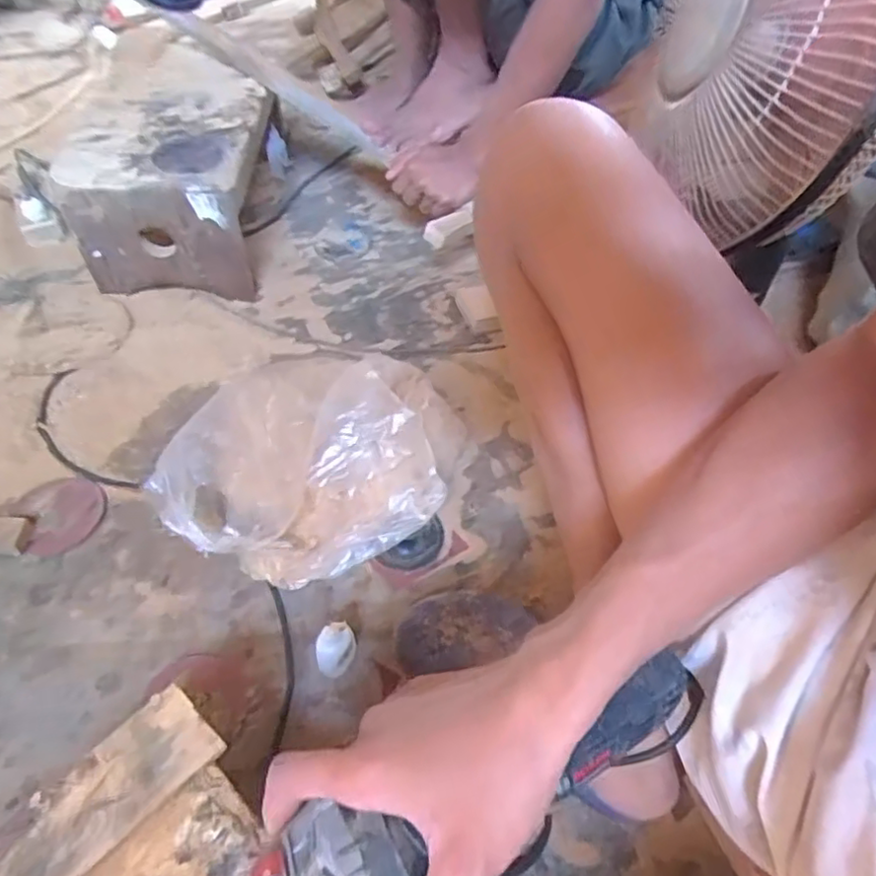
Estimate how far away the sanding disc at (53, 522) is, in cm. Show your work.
Edge pixels: (0, 538), (107, 497)
Physical size ~ 12.9 cm
Apparent size = sqrt((107 - 0)**2 + (538 - 497)**2) = 115 px
Focal length ~ 640 px
Distance = focal length * physical size / apparent size = 640 * 12.9 / 115 = 71.8 cm
